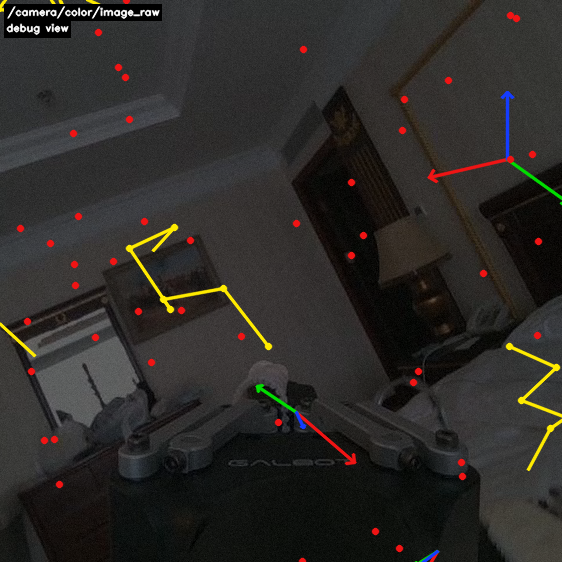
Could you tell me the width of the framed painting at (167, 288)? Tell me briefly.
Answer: Looks like 0.82m.
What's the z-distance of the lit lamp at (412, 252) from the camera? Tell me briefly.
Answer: Roughly 2.57m.
